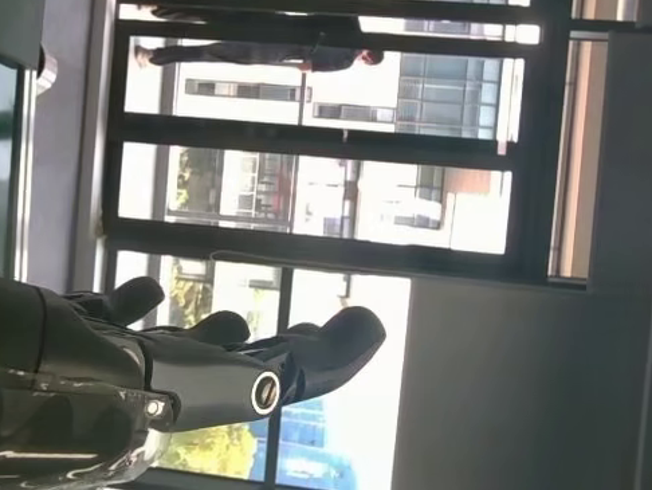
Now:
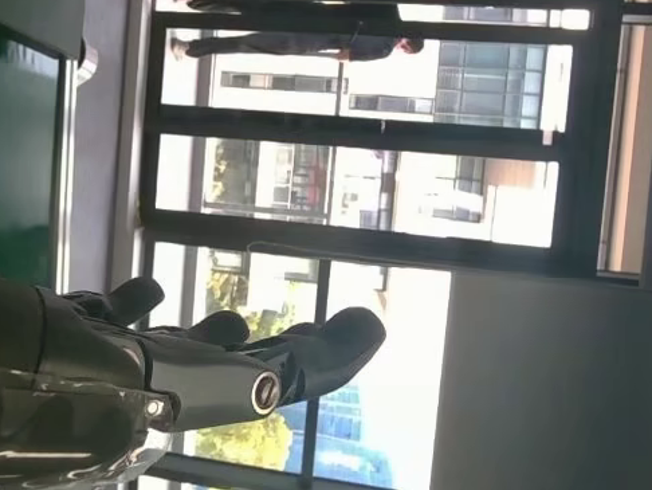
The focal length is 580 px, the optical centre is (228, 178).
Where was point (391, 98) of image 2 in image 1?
[353, 107]
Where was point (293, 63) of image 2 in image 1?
[257, 72]
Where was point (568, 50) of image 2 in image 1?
[520, 63]
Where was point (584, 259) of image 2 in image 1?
[536, 265]
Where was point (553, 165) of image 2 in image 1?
[507, 174]
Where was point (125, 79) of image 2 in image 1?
[88, 87]
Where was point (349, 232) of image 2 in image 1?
[313, 240]
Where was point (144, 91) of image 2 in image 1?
[107, 99]
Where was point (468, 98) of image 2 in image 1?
[428, 108]
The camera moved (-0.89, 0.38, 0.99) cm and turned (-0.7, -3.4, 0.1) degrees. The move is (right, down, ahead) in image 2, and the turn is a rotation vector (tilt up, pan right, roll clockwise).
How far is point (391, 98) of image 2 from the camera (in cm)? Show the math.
Same point in image 1: (353, 107)
Lens distortion: small
With the camera's turn undone = (353, 107) rotated by (0.7, 3.4, -0.1) degrees = (390, 98)
Disparity in x = 390 - 391 = -1 px, too small to triangulate
Depth by eye ~ 275.2 cm
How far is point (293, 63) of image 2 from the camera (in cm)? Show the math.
Same point in image 1: (257, 72)
Lens distortion: small
With the camera's turn undone = (257, 72) rotated by (0.7, 3.4, -0.1) degrees = (292, 64)
Disparity in x = 292 - 293 = -1 px, too small to triangulate
Depth by eye ~ 287.3 cm
